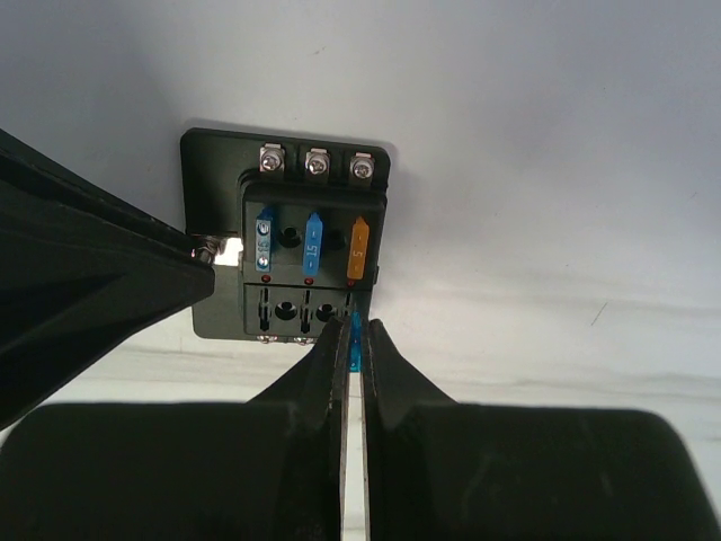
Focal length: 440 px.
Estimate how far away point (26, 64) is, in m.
0.135
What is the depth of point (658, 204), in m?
0.179
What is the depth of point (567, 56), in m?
0.147
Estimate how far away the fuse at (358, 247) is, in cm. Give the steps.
Physical size ≈ 2.1 cm
Edges: (355, 278), (362, 218)
Size in pixels = √((362 - 355)² + (278 - 218)²) = 60 px
Distance from the camera = focal length × physical size / size in pixels = 440 × 2.1 / 60 = 15.4 cm
